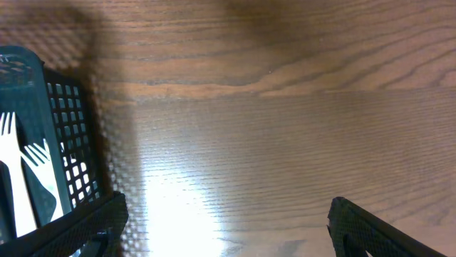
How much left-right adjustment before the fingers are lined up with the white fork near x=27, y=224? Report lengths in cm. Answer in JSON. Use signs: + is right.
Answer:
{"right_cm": -22.0}
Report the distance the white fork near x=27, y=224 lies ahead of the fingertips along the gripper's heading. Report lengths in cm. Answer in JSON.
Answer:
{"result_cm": 11.3}
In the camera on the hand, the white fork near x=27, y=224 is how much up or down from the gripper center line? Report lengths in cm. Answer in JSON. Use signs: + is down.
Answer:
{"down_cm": 13.2}
